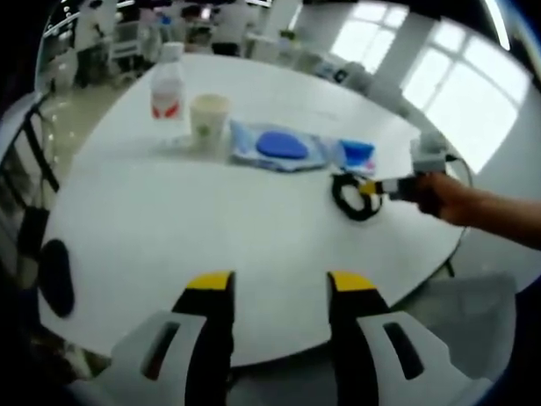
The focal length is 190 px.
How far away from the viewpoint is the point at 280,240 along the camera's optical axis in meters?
0.24

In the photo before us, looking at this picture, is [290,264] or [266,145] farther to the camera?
[266,145]

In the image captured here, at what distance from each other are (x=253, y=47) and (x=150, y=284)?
10.326 ft

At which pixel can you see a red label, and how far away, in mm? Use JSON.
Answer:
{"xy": [169, 112], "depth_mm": 218}

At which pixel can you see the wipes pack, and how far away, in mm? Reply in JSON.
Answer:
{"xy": [356, 154], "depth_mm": 403}

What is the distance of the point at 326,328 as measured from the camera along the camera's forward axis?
18.2 centimetres

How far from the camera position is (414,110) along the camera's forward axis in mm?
1811

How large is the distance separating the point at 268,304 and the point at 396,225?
1.028 feet

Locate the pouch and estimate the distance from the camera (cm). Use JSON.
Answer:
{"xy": [280, 145], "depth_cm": 34.3}

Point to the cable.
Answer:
(351,199)

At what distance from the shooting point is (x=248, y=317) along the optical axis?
171 mm

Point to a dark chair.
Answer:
(53, 275)

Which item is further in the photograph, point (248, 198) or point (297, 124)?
point (297, 124)

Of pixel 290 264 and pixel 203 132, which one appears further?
pixel 203 132

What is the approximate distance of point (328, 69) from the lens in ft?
7.57

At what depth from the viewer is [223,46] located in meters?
1.73

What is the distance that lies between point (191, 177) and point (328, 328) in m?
0.28

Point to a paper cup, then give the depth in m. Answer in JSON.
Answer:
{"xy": [208, 119], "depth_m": 0.245}

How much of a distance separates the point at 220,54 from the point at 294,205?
2.56 meters

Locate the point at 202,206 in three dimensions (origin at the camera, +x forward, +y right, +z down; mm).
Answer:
(234, -89, 6)

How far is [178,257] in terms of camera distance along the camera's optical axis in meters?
0.19

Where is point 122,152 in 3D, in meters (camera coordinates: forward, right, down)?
(0.238, -0.255, -0.083)

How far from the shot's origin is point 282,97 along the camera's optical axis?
21.26 inches
